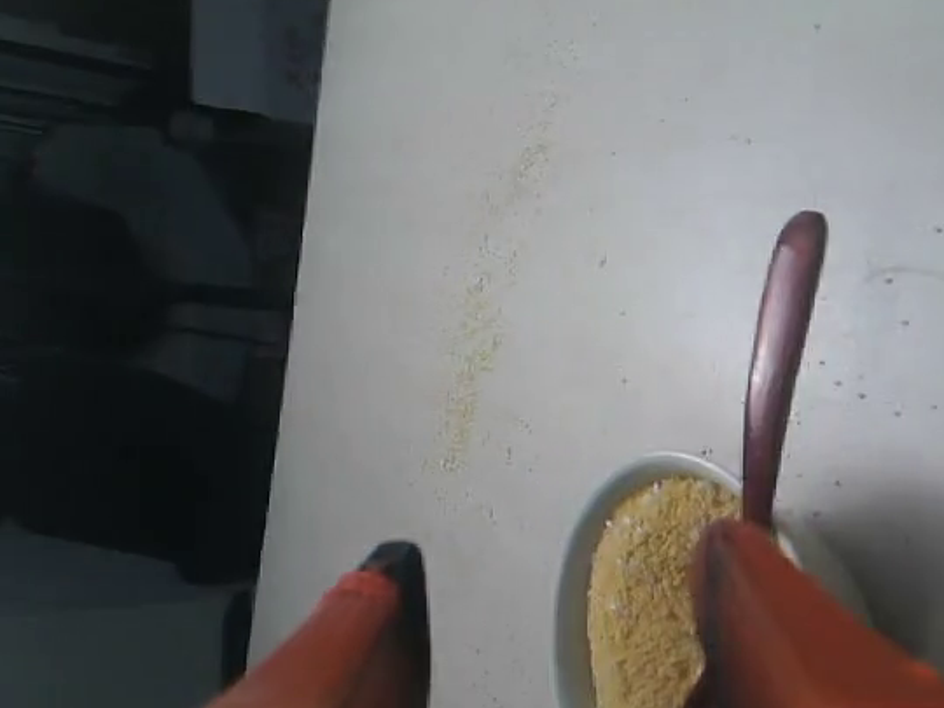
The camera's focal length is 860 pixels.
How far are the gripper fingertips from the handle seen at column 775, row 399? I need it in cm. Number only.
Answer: 11.6
